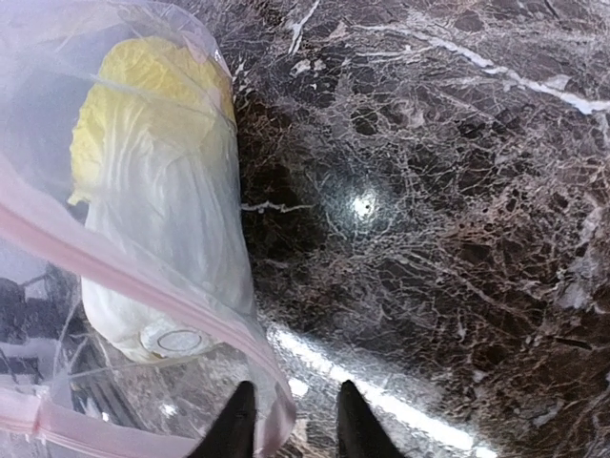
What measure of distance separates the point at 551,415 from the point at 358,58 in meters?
0.208

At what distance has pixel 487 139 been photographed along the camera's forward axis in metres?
0.127

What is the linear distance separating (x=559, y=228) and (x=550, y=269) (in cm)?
1.7

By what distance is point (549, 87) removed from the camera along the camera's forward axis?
0.109 meters

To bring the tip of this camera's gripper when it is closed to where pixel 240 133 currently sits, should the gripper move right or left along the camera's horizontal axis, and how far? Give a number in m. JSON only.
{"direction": "left", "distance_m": 0.040}

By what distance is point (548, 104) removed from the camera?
11.0 cm

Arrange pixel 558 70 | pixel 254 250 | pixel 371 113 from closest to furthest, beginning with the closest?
pixel 558 70
pixel 371 113
pixel 254 250

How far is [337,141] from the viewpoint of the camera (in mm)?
175

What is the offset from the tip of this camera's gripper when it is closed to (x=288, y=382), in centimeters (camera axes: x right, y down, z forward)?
(-0.5, 3.3, 7.4)

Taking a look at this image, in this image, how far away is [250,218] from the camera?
0.674ft

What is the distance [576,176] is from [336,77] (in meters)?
0.141

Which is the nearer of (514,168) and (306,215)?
(514,168)

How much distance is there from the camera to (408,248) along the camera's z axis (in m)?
0.143

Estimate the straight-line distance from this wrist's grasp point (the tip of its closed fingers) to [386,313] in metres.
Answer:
0.066

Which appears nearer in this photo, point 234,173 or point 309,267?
point 309,267

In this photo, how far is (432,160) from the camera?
0.465ft

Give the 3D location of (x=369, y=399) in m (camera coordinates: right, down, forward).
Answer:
(0.035, 0.082, 0.140)

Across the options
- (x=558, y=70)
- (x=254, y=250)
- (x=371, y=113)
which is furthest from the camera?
(x=254, y=250)

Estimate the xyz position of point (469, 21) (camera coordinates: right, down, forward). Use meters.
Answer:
(0.094, -0.113, 0.135)

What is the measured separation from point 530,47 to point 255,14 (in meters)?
0.224

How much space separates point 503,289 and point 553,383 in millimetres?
47

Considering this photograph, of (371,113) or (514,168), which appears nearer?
(514,168)

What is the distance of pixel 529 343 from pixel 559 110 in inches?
4.03

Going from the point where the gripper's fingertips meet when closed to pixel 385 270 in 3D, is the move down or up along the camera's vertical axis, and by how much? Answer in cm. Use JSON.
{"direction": "up", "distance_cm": 3.3}

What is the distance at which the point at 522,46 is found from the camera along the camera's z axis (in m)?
0.117

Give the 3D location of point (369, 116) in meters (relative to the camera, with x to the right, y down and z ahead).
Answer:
(0.039, -0.060, 0.165)

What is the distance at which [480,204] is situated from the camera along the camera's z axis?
12.6cm
